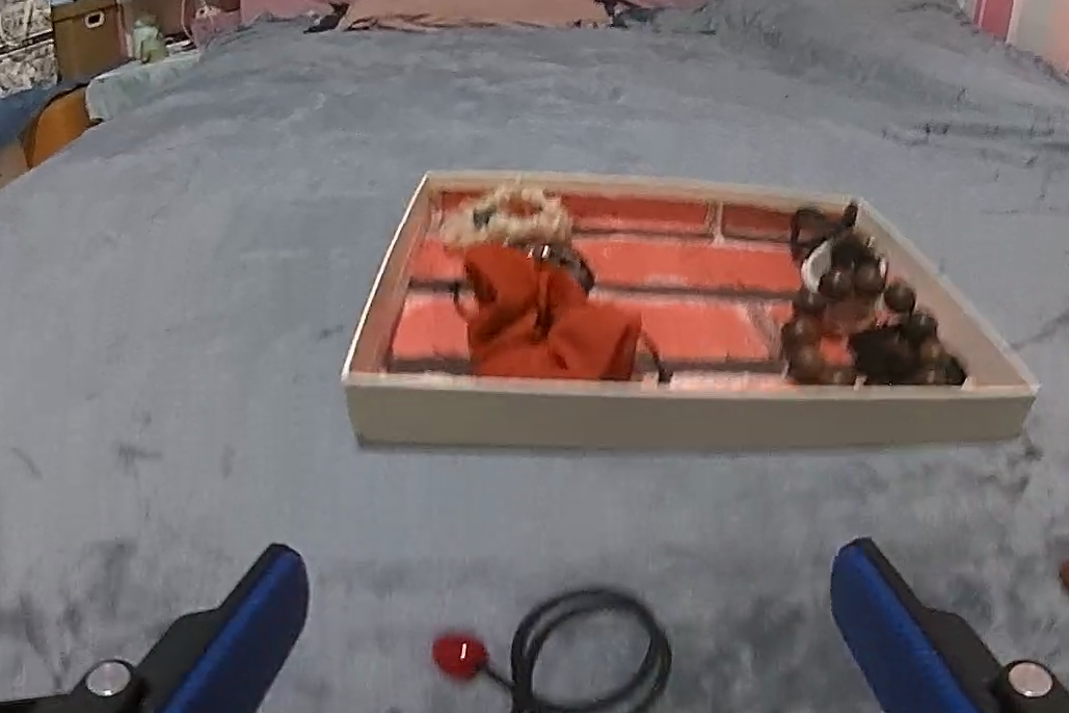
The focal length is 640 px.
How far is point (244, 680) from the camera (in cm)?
7.8
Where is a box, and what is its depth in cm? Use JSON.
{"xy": [405, 385], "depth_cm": 23.9}
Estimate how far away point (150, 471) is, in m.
0.23
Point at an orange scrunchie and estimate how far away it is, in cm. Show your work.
Location: (532, 324)
Endpoints: (475, 310), (636, 314)
Size in the image = sqrt((636 - 475)^2 + (314 - 310)^2) = 161 px
True size: about 6.9 cm
Depth = focal length * true size / size in the image = 640 * 6.9 / 161 = 27.4 cm
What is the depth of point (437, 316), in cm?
34.0
